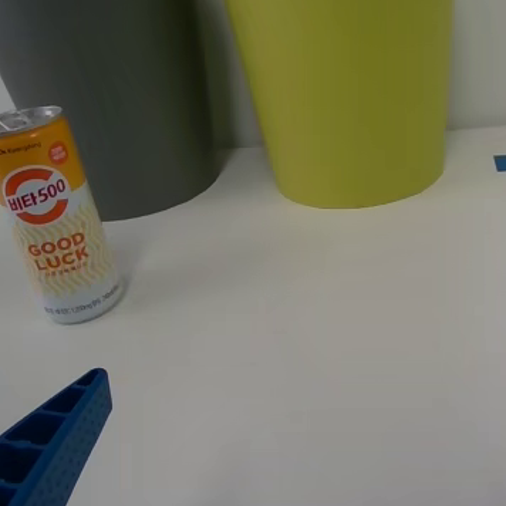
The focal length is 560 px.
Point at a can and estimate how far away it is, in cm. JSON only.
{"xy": [50, 213], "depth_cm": 33.1}
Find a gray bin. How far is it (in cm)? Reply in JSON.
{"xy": [112, 67], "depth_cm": 44.5}
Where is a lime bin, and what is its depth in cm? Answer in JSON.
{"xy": [347, 47], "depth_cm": 39.9}
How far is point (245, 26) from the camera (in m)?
0.42
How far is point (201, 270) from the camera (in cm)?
41.0
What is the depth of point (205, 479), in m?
0.25
